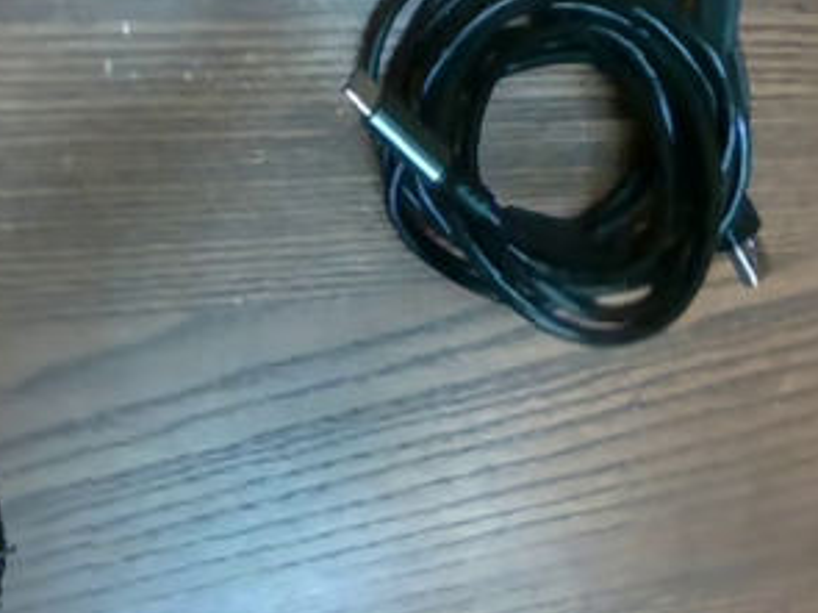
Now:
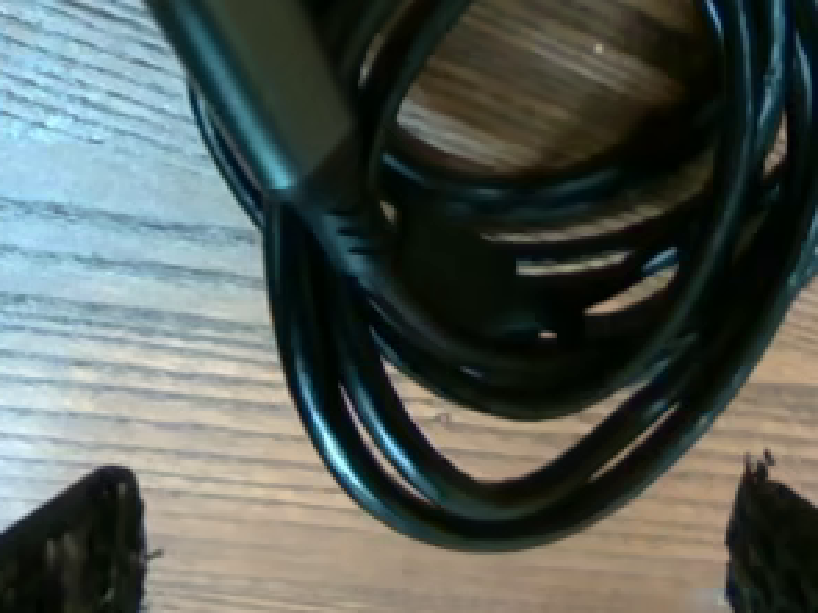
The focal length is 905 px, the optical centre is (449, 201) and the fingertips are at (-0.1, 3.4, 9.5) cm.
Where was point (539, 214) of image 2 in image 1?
[608, 224]
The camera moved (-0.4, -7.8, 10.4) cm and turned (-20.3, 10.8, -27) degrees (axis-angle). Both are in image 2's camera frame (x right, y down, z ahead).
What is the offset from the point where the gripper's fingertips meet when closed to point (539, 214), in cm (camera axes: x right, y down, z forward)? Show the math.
Same point in image 1: (608, 224)
Lens distortion: small
Without the rotation = (608, 224) rotated by (20.3, -10.8, 27) degrees = (492, -61)
Disparity in y = -61 - 214 = -275 px
Pixels from centre = -61 - 201 = -262 px
Depth = (focal length × move down - pixels from centre × move ahead) / disparity = (905 × (-7.8) - (-262) × 10.4) / (-275) = (-7059 - (-2724.8)) / (-275) = -4334.2 / (-275) = 15.8 cm
Right of the camera = (x - centre x) × depth / focal length = (539 - 449) × 15.8 / 905 = 1.6 cm
Down from the camera = (y - centre y) × depth / focal length = (214 - 201) × 15.8 / 905 = 0.2 cm
From the fingertips = (right, down, depth) - fingertips = (1.6, 0.2, 15.8) - (-0.1, 3.4, 9.5) = (1.7, -3.2, 6.3) cm
Between the fingers? no
